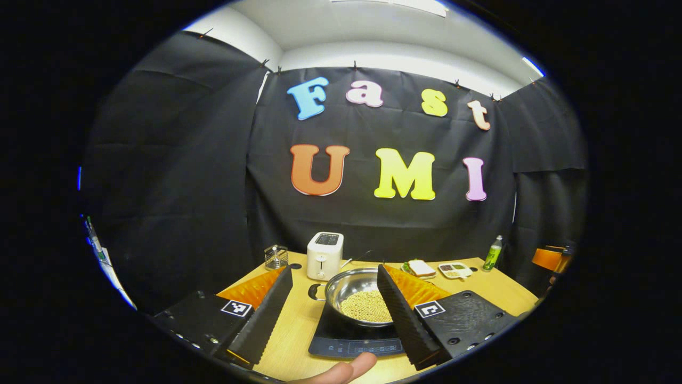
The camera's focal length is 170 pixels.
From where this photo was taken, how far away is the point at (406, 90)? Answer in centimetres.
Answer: Roughly 83.4 cm.
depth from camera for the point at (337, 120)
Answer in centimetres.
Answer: Roughly 86.8 cm.
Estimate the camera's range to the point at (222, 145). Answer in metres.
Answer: Roughly 0.677 m.
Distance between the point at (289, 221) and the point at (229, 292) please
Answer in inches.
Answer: Roughly 30.8 in.
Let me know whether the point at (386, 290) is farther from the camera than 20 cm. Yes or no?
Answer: No.
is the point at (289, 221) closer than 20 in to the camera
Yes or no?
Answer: No.
